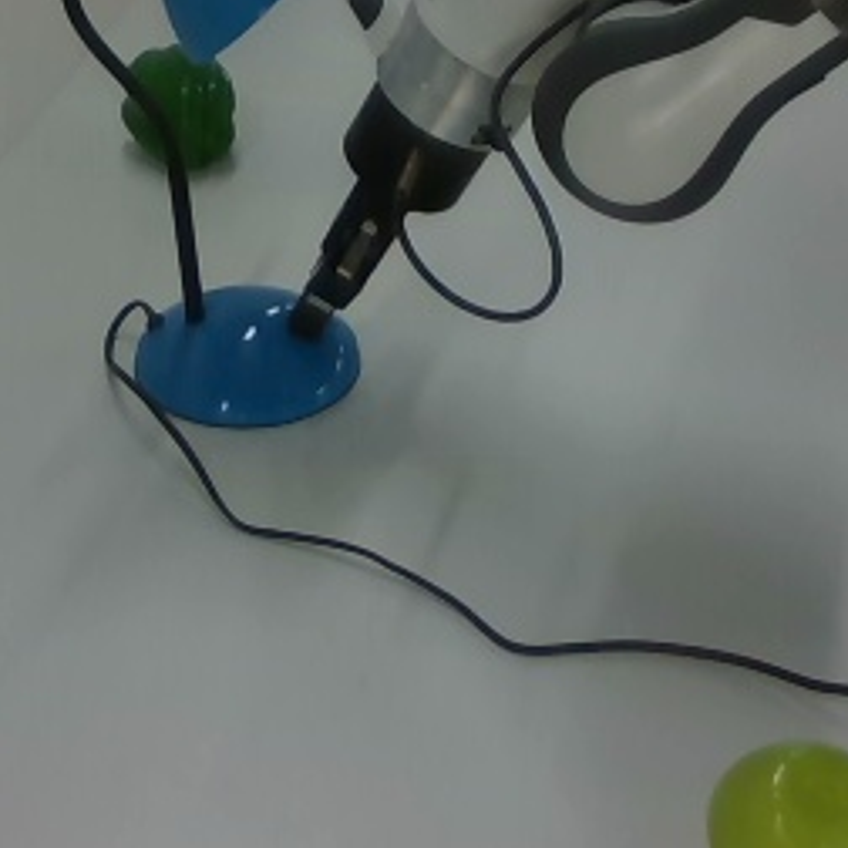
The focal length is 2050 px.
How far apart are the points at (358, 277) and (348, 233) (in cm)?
2.6
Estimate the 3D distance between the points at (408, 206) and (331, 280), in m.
0.060
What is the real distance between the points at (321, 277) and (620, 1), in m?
0.239
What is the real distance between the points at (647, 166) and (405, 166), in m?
0.185
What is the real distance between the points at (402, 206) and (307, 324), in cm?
12.3
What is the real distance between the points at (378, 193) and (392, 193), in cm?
0.8
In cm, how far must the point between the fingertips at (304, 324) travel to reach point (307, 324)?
1.7
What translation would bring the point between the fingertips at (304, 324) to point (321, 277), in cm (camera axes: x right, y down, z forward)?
0.6, -2.2, -9.3
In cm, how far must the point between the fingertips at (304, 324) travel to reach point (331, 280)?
9.8
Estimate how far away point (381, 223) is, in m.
1.134
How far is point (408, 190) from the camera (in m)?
1.118
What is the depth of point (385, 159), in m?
1.112
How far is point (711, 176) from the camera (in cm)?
96.2
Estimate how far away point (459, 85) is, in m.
1.063
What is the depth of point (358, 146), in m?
1.126
